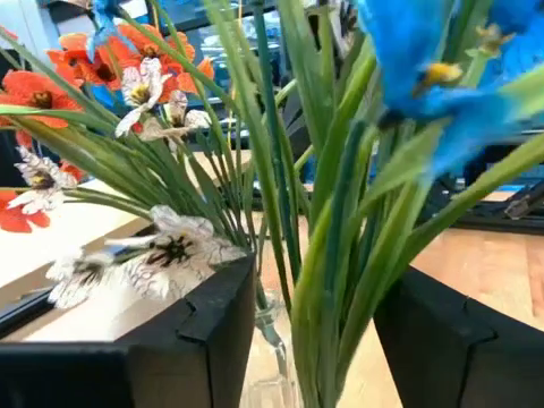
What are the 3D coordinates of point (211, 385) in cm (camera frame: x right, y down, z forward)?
(-1.0, 3.1, 6.1)

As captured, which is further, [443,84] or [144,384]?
[443,84]

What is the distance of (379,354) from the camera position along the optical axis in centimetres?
33.3

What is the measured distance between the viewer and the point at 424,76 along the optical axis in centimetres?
6.8

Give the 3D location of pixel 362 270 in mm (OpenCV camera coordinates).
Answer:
(22, 16, 90)

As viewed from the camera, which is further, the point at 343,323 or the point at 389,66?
the point at 343,323

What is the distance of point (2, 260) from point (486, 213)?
0.58m

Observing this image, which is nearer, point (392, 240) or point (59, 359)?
point (59, 359)

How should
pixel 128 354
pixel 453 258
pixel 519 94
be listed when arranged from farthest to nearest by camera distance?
1. pixel 453 258
2. pixel 519 94
3. pixel 128 354

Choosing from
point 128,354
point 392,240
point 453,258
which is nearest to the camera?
point 128,354

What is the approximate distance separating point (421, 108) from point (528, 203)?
524mm

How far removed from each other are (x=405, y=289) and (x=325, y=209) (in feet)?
0.08

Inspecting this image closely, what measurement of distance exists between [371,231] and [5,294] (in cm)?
24.8

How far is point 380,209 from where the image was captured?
3.37 inches

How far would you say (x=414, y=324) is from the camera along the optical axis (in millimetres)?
78

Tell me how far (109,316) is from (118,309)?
0.051 feet

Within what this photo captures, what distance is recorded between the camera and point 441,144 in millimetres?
69

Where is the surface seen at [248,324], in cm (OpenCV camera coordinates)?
(-0.6, 3.0, 9.1)

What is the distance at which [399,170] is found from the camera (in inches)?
2.95

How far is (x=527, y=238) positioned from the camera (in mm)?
489

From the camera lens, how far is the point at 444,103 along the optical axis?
2.65 inches

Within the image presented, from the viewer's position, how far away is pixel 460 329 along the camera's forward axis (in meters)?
0.06

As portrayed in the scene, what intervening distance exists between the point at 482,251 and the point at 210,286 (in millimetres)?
492
